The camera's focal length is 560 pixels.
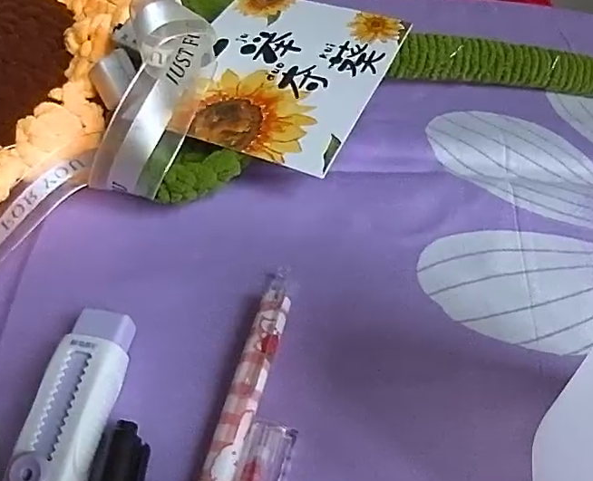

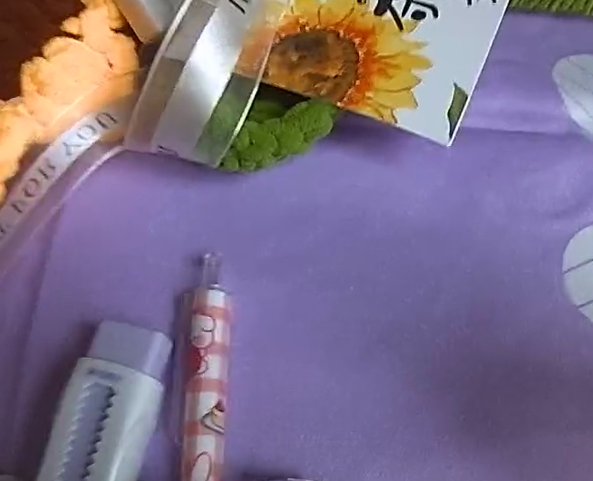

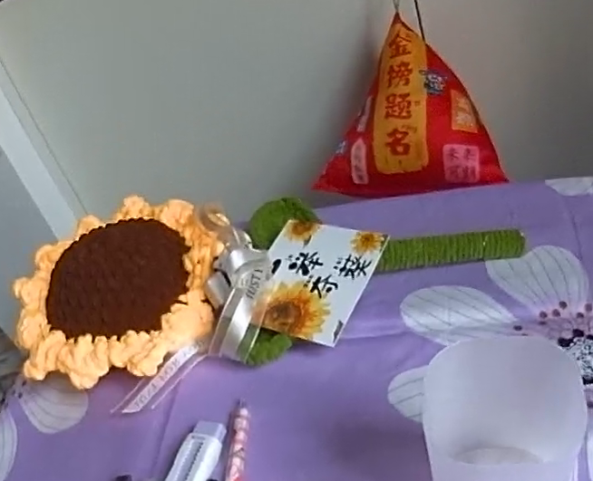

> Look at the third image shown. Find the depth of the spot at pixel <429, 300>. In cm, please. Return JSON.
{"estimate_cm": 39.9}
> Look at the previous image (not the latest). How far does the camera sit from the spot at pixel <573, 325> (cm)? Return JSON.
{"estimate_cm": 13.5}
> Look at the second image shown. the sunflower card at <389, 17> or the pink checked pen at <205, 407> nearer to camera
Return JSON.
{"estimate": "pink checked pen"}
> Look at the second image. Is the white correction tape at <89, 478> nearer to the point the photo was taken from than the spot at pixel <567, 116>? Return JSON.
{"estimate": true}
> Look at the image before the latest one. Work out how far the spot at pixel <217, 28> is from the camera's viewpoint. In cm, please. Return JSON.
{"estimate_cm": 13.9}
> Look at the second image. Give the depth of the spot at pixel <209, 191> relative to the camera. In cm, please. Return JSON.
{"estimate_cm": 16.9}
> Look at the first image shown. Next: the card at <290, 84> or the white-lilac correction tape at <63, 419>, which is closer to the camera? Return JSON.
{"estimate": "white-lilac correction tape"}
